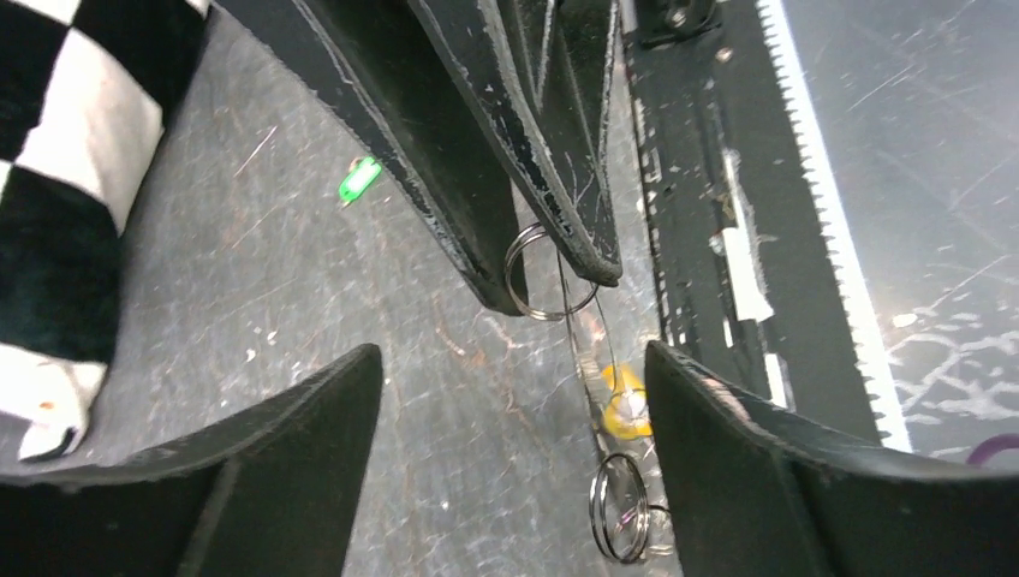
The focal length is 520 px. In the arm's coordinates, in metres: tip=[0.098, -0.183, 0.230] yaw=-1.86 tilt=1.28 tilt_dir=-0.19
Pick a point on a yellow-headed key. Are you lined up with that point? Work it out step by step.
Yellow-headed key: pixel (625, 404)
Where the gripper would land if lowered straight down: (615, 437)
Gap right in the picture: about 0.008 m
Gap up in the picture: about 0.021 m
Picture right, in the arm's axes = (cos(yaw), sin(yaw)) = (cos(-1.86), sin(-1.86)) = (-0.285, -0.958)
Picture up, in the arm's axes = (-sin(yaw), cos(yaw)) = (0.958, -0.285)
Move = gap right * picture right + gap up * picture up = 0.008 * (-0.285, -0.958) + 0.021 * (0.958, -0.285) = (0.018, -0.014) m
New position = tip + move = (0.098, -0.183) + (0.018, -0.014) = (0.116, -0.197) m
Distance to move = sqrt(0.018^2 + (-0.014)^2) = 0.023 m
Lined up (within 0.02 m)? 0.023 >= 0.02, so no
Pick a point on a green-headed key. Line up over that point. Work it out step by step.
Green-headed key: pixel (359, 180)
Where the gripper would land if lowered straight down: (615, 437)
Gap right in the picture: about -0.220 m
Gap up in the picture: about 0.240 m
Picture right, in the arm's axes = (cos(yaw), sin(yaw)) = (cos(-1.86), sin(-1.86)) = (-0.285, -0.958)
Picture up, in the arm's axes = (-sin(yaw), cos(yaw)) = (0.958, -0.285)
Move = gap right * picture right + gap up * picture up = -0.220 * (-0.285, -0.958) + 0.240 * (0.958, -0.285) = (0.293, 0.142) m
New position = tip + move = (0.098, -0.183) + (0.293, 0.142) = (0.391, -0.041) m
Distance to move = sqrt(0.293^2 + 0.142^2) = 0.326 m
Lined up before the move (within 0.02 m)? 0.326 >= 0.02, so no
